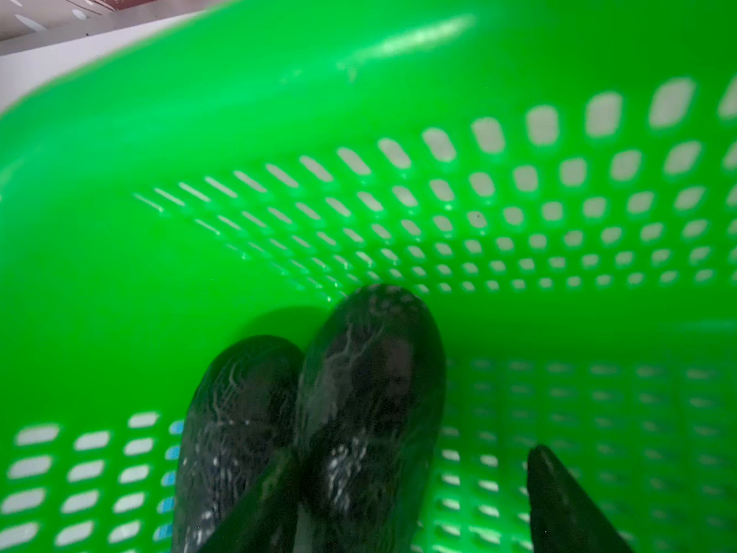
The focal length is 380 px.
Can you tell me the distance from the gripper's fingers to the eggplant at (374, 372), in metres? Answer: About 0.028 m
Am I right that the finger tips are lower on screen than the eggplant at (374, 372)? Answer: Yes
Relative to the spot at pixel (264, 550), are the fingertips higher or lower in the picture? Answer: Higher
